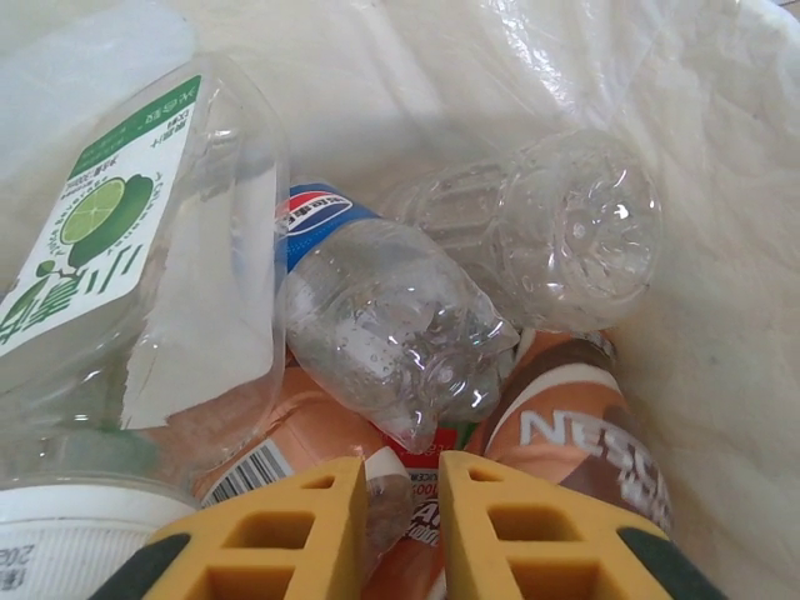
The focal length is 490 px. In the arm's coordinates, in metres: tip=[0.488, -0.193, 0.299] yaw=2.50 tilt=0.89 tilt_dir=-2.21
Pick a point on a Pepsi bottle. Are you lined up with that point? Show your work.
Pepsi bottle: at (375, 313)
Going straight down, the gripper lands at: (399, 484)
Error right in the picture: about -0.005 m
Error up in the picture: about 0.037 m
Picture right, in the arm's axes = (cos(yaw), sin(yaw)) = (cos(2.50), sin(2.50)) = (-0.801, 0.598)
Picture up, in the arm's axes = (-sin(yaw), cos(yaw)) = (-0.598, -0.801)
Move = error right * picture right + error up * picture up = -0.005 * (-0.801, 0.598) + 0.037 * (-0.598, -0.801) = (-0.018, -0.033) m
New position = tip + move = (0.488, -0.193) + (-0.018, -0.033) = (0.470, -0.226) m
Length of the move = sqrt((-0.018)^2 + (-0.033)^2) = 0.038 m
Lined up (within 0.02 m)? 0.038 >= 0.02, so no
